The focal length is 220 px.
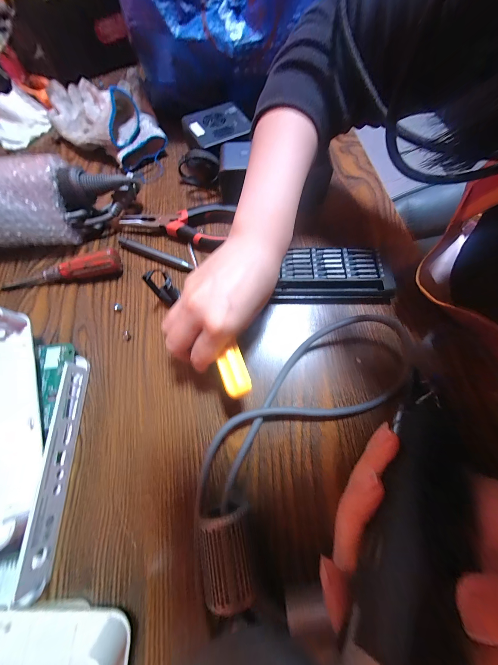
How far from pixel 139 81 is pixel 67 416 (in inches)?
19.72

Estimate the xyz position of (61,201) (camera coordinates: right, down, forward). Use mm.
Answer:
(-205, -144, 242)

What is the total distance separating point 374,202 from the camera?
0.949 feet

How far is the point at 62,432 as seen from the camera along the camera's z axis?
0.608ft

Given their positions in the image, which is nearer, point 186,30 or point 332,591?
point 332,591

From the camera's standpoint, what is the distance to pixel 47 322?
24.2 centimetres

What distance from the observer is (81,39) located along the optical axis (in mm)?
381

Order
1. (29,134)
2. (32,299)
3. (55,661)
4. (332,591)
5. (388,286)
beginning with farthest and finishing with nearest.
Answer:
(29,134) → (32,299) → (388,286) → (55,661) → (332,591)

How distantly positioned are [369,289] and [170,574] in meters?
0.292

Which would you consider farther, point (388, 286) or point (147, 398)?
point (388, 286)

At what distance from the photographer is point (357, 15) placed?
155mm

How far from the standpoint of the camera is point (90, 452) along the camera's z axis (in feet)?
0.640

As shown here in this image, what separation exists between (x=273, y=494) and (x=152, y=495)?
0.099m

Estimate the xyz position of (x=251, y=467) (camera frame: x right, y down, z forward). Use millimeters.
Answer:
(2, 114, 186)

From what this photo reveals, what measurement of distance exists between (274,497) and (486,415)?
20.9cm

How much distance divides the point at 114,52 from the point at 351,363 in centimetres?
68.3

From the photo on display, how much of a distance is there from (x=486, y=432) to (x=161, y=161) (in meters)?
0.507

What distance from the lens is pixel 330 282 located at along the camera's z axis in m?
0.234

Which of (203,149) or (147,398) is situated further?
(203,149)

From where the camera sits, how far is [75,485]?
18.7cm

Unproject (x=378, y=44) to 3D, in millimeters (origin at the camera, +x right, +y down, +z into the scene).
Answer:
(94, -209, 157)

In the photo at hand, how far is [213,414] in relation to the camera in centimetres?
20.1

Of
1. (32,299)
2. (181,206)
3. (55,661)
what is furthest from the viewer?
(181,206)
